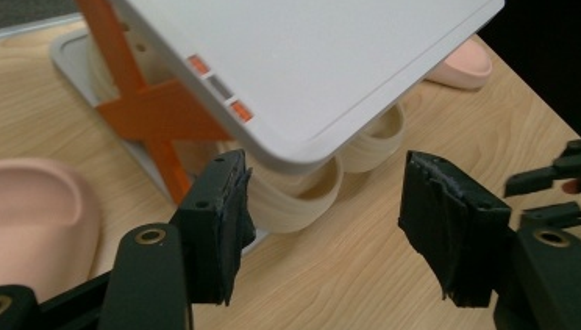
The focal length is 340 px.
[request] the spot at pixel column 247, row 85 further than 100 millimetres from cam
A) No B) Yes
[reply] B
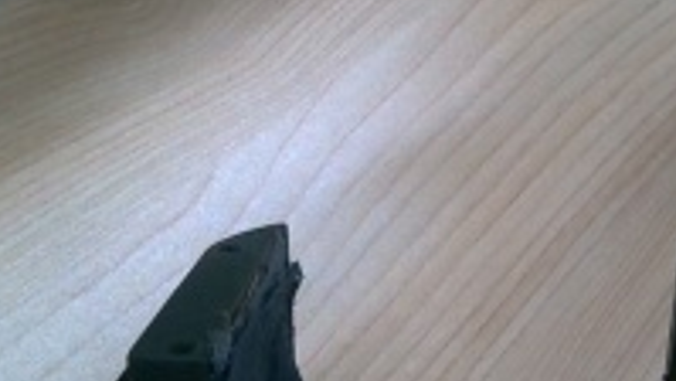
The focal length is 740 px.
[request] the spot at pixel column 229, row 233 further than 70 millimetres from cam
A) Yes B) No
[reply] A
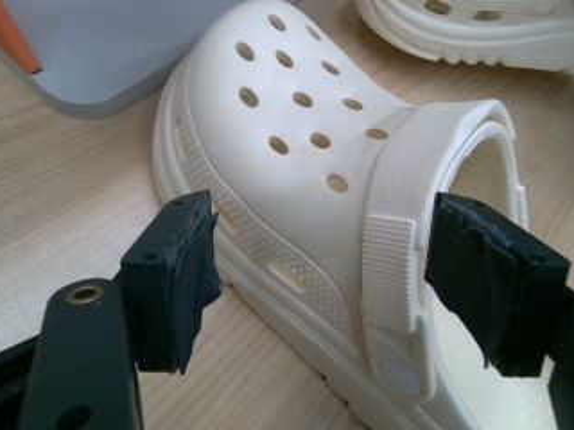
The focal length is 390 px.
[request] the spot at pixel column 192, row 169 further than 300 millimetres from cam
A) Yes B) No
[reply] B
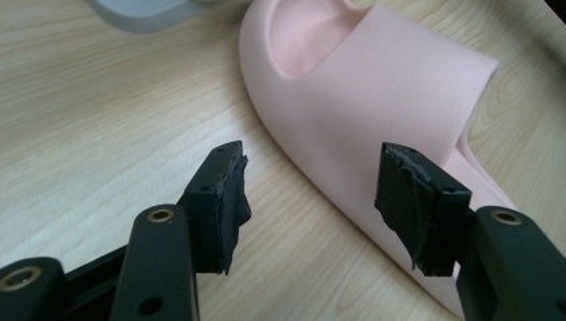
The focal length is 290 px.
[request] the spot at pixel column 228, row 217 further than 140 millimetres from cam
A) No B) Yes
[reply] A
